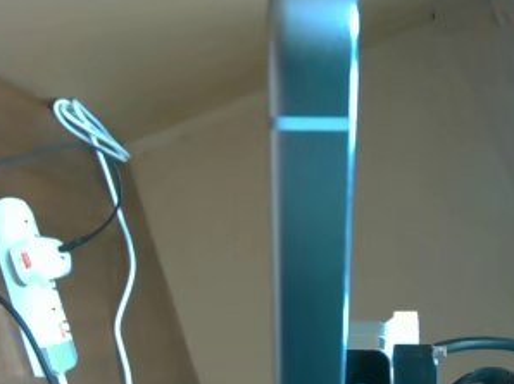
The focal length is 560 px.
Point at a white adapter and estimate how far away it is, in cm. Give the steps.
Location: (35, 264)
Endpoints: (15, 198), (66, 369)
Apparent span = sqrt((66 - 15)**2 + (369 - 198)**2) = 178 px
Actual span ~ 20.2 cm
Distance from the camera = focal length * actual span / apparent span = 560 * 20.2 / 178 = 63.6 cm
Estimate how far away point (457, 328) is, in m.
0.934
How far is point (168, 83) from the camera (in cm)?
90.7
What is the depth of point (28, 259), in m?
0.587
